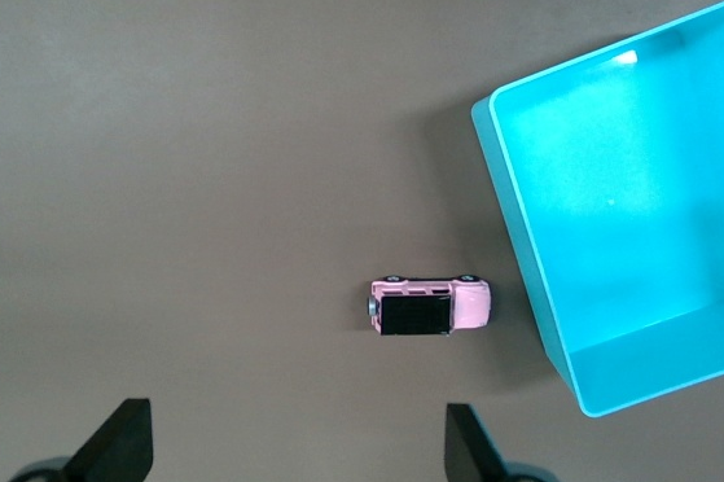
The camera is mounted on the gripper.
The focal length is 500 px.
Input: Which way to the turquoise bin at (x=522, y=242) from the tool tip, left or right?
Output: Right, judging by the image.
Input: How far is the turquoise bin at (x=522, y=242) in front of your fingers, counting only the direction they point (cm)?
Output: About 31.2 cm.
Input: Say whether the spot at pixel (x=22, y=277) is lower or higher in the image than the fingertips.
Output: The spot at pixel (x=22, y=277) is higher in the image.
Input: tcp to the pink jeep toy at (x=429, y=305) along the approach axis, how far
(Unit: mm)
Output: About 335 mm, forward only.
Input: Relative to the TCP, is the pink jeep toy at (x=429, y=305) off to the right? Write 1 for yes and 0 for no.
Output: 1
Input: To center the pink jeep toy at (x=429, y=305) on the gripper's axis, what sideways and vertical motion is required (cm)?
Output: The gripper should go 10.8 cm right and 5.6 cm down.
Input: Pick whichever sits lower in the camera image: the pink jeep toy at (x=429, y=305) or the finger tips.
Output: The finger tips are lower in the camera image.
